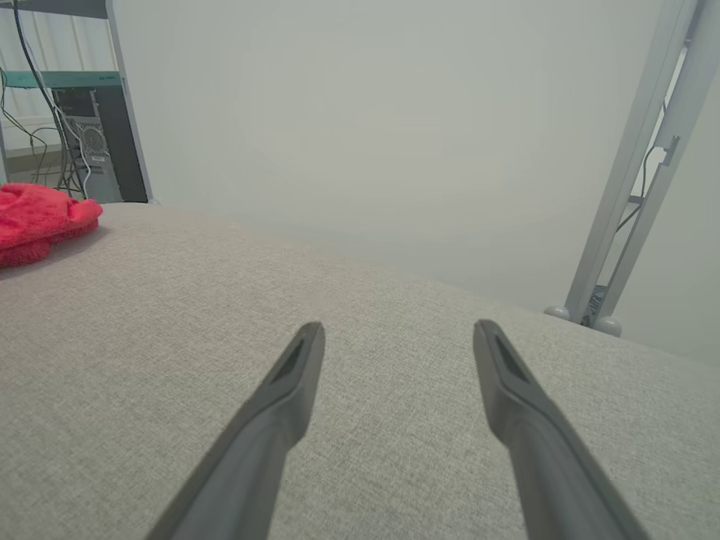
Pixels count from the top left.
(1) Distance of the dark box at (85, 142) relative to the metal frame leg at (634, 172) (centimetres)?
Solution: 156.6 cm
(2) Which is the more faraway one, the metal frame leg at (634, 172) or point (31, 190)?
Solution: The metal frame leg at (634, 172)
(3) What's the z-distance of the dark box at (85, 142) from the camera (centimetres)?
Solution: 132.9 cm
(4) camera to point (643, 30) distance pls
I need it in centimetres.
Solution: 40.5 cm
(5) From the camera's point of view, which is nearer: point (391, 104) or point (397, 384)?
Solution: Point (397, 384)
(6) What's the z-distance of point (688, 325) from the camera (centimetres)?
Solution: 47.5 cm
